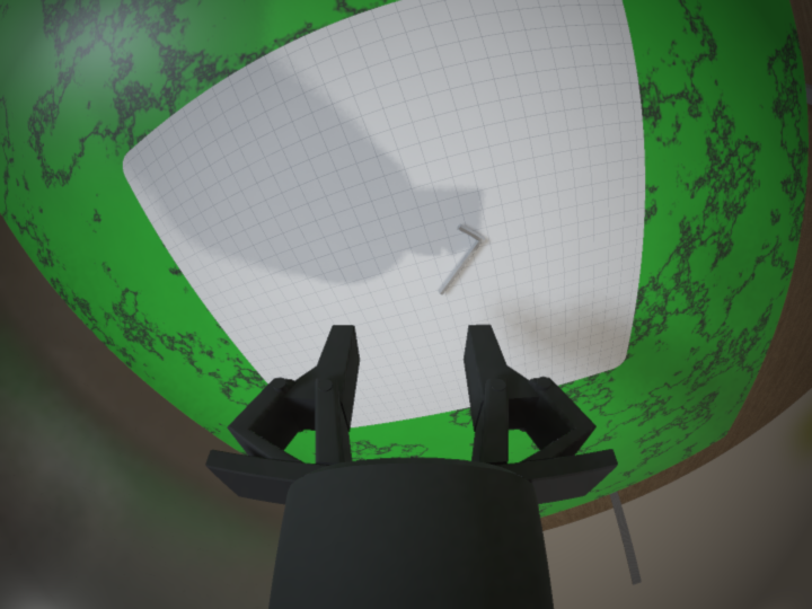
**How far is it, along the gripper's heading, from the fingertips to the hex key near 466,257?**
Around 65 mm.

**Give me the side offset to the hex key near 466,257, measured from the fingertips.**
Right 30 mm.

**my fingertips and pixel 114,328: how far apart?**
Around 280 mm.

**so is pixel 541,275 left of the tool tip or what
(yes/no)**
No.

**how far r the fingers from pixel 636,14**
Around 198 mm.

